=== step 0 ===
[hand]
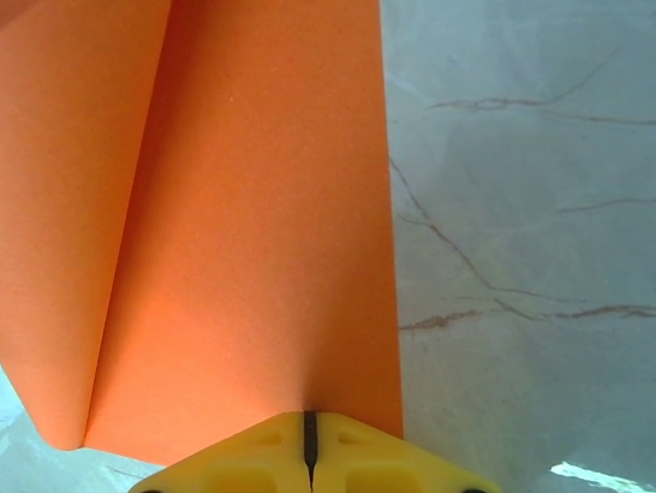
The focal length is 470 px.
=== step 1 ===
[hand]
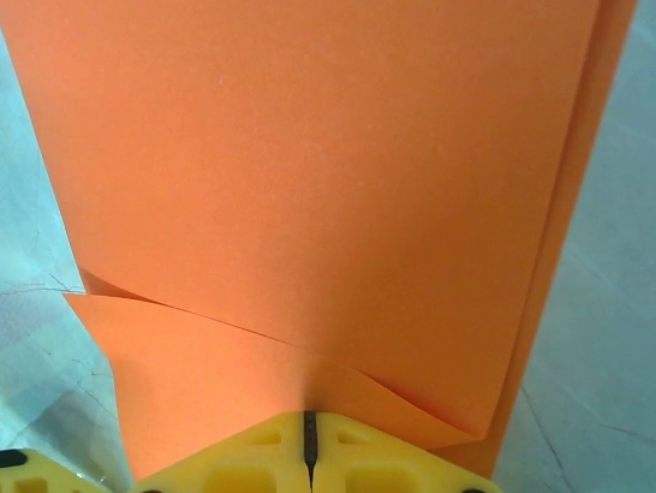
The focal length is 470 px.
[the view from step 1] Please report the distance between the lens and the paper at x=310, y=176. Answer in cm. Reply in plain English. I'd estimate 7.0 centimeters.
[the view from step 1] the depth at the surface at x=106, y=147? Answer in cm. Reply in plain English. That's 8.9 centimeters.
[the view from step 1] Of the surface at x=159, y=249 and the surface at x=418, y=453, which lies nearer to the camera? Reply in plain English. That would be the surface at x=418, y=453.
